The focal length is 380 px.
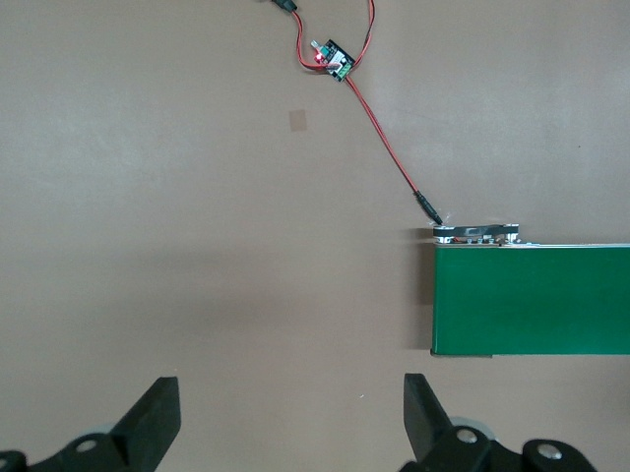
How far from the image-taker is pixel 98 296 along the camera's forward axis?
23.69 inches

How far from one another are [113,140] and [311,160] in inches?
11.72

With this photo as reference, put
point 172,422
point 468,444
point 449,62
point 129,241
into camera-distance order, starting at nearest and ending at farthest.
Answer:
point 468,444, point 172,422, point 449,62, point 129,241

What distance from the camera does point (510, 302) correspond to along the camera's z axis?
0.504 meters

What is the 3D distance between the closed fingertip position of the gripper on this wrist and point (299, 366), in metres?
0.462

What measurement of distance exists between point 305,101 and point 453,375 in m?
0.473

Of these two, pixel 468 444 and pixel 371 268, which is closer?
pixel 468 444

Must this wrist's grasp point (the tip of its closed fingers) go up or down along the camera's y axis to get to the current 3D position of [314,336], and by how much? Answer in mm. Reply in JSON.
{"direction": "down", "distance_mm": 89}

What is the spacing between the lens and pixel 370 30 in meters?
0.527

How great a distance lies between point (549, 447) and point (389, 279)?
1.591 feet

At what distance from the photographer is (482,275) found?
0.503 meters

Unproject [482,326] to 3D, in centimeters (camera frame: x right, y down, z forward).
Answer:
(22.2, 11.7, 51.1)

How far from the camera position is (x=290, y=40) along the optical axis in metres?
0.535

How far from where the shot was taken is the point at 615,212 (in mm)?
549

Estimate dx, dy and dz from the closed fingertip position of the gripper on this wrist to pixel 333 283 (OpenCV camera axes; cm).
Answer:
(3.3, 0.4, 41.9)

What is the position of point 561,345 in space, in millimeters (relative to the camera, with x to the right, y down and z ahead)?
(326, 141, 506)

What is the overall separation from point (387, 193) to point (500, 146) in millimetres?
174

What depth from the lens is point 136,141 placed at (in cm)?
56.5

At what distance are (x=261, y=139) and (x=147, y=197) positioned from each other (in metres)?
0.196

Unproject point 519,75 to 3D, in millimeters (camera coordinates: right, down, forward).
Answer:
(281, -231, 529)

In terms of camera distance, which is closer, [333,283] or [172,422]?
[172,422]

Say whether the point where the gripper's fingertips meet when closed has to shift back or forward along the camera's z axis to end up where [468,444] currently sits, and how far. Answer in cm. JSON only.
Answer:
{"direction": "back", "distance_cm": 6.4}

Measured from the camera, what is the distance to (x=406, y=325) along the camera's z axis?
58.7 cm

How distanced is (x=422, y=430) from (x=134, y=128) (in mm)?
582

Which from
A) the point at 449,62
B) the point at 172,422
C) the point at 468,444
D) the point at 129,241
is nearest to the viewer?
the point at 468,444

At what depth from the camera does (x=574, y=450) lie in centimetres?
9.6

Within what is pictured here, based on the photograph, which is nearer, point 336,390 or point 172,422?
point 172,422
